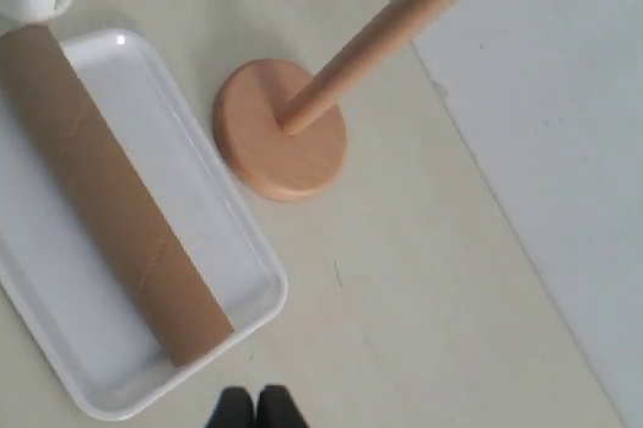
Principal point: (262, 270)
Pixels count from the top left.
Query: Locate the brown cardboard tube in 3D relative to the camera. Output x, y, z in cm, where the axes are x right, y down, z forward.
Result: [-12.6, -9.1, 39.8]
